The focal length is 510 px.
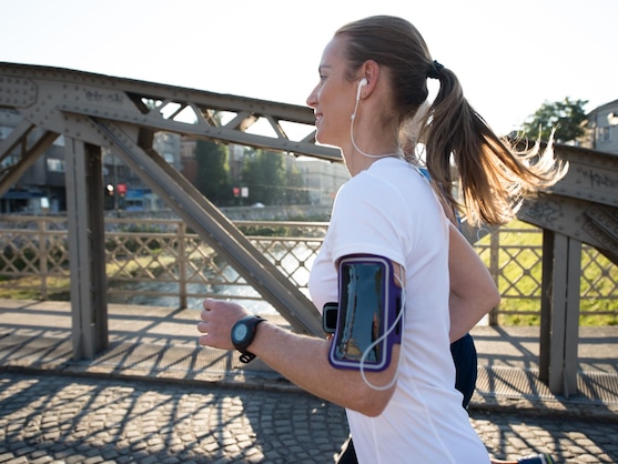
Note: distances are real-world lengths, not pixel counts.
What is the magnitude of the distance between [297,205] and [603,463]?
28.9 m

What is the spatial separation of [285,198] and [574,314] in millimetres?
34810

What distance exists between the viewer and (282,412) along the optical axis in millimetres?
5293

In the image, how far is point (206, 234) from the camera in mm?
5828

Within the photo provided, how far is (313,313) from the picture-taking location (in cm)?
571

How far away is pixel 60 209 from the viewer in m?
57.2

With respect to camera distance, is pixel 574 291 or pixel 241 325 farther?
pixel 574 291

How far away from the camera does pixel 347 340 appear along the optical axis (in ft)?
3.89

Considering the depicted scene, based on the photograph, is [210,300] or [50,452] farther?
[50,452]

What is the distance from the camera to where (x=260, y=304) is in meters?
11.7

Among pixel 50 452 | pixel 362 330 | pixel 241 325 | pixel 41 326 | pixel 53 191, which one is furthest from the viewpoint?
pixel 53 191

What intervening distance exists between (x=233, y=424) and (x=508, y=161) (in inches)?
163

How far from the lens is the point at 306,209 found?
3064 cm

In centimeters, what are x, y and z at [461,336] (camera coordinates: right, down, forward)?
(56, 39, 189)

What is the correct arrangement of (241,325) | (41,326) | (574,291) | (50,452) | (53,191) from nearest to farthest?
(241,325), (50,452), (574,291), (41,326), (53,191)

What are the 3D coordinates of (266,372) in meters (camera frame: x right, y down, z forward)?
(-0.51, 1.69, 6.14)

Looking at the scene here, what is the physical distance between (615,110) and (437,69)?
194 ft

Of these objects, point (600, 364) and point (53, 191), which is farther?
point (53, 191)

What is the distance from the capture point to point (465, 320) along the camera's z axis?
1884 mm

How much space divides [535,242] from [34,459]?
20.3 meters

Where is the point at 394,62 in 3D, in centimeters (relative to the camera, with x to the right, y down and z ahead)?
(25, -50, 152)

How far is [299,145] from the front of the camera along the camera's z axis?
5.35 metres

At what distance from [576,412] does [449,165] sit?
4.65m
